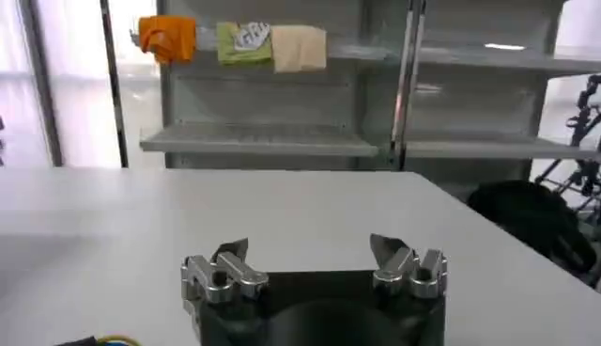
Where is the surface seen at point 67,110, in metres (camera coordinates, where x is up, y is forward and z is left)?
(0.372, 1.676, 1.292)

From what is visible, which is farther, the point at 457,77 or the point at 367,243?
the point at 457,77

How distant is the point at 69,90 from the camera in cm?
164.7

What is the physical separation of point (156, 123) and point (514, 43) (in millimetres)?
1908

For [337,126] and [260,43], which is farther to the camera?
[337,126]

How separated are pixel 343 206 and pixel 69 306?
0.364m

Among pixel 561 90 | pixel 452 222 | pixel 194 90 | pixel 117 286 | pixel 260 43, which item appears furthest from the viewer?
pixel 561 90

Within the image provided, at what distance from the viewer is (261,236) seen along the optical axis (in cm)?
39.6

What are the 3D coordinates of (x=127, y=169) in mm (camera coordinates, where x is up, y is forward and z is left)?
(18, 619, 354)

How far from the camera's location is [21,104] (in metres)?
1.669

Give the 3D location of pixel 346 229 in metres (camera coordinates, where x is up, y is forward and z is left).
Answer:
(-0.069, 0.426, -0.057)

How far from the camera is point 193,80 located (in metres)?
1.453

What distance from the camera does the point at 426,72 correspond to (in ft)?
4.990

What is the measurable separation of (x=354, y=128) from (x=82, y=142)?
1.510m

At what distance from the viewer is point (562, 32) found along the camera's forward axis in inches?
66.43

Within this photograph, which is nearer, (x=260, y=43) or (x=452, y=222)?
(x=452, y=222)

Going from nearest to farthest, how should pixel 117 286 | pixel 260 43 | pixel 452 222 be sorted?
pixel 117 286, pixel 452 222, pixel 260 43

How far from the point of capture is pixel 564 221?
3.853ft

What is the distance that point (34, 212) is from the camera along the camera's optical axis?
1.395 feet

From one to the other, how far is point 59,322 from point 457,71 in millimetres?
1733

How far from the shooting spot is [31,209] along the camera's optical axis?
17.22 inches

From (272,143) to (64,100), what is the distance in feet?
4.237

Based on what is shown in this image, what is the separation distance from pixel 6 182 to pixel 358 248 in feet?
1.959
